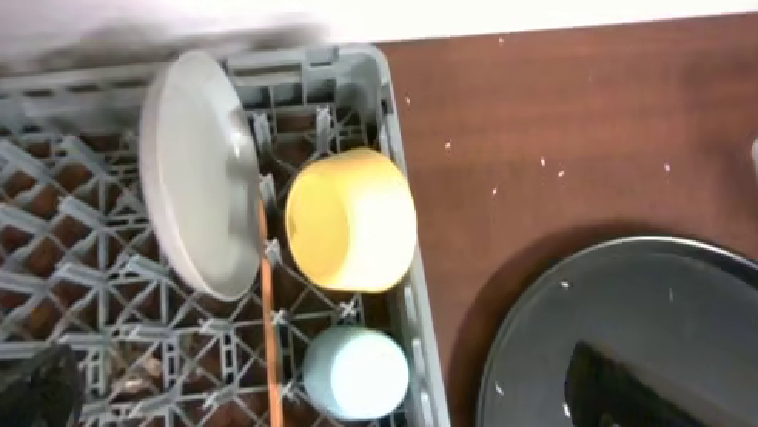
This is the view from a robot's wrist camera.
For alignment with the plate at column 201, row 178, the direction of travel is left.
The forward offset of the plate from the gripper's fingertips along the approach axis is 29.2 centimeters.
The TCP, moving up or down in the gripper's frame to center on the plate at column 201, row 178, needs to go 9.3 centimeters down.
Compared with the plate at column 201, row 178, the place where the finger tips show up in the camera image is lower.
